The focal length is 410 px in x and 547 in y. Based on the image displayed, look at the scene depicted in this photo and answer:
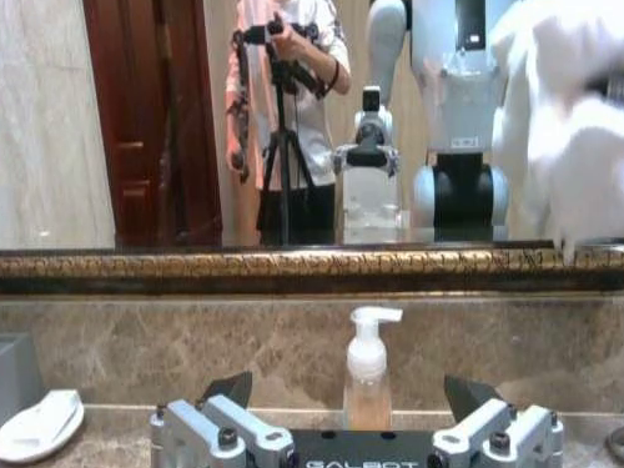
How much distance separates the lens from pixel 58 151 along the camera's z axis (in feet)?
3.420

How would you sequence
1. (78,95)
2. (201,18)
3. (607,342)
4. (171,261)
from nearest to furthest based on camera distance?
(171,261) → (607,342) → (78,95) → (201,18)

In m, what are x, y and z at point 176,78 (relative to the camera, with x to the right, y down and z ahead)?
(-0.611, -0.528, 1.878)

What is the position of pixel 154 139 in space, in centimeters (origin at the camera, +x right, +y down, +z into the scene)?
(-73.4, -33.0, 193.3)

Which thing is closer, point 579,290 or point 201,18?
point 579,290

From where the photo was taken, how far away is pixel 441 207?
724mm

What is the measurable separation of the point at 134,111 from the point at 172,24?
349mm

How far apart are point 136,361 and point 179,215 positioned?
149.1 centimetres

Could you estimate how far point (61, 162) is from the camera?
1057 mm

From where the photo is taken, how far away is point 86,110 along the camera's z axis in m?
1.139

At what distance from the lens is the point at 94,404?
603 mm

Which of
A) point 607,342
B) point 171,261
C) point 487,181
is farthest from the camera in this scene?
point 487,181

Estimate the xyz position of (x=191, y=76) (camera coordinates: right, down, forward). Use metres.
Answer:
(-0.543, -0.532, 1.877)

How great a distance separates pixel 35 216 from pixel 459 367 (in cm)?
97.8

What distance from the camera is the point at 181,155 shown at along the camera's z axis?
1.949 metres

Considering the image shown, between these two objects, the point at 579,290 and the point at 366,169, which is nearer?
the point at 579,290

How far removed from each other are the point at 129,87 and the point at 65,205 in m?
0.956

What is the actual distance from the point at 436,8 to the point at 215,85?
144.0cm

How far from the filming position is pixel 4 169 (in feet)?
2.957

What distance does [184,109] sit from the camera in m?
1.906

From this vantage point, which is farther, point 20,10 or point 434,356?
point 20,10

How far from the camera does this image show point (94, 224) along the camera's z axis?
3.855 feet

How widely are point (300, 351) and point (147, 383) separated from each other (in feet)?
0.742
